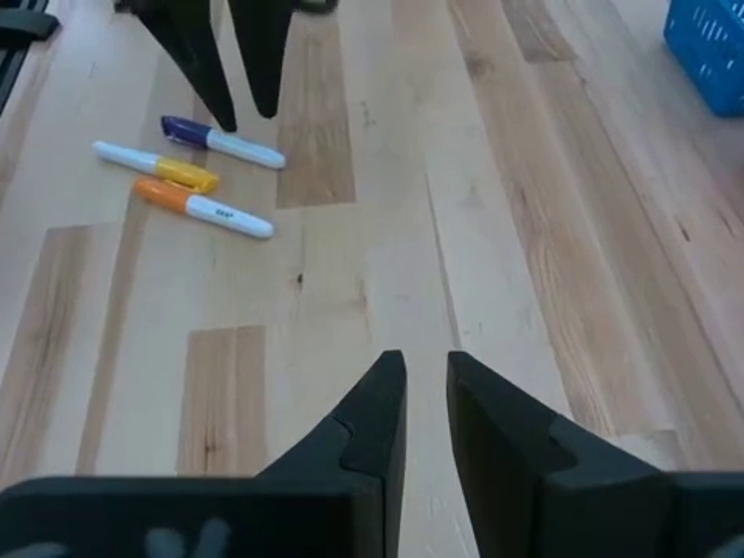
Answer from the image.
tool-frame up/down offset to the yellow marker near (177, 171) (m; positive means down): -0.013
the blue bin near (732, 67) left-right relation to gripper: right
the yellow marker near (177, 171) sideways correction (m; use signs: + is right): -0.127
remaining stroke from the gripper tips to the blue bin near (732, 67) (m): 0.231
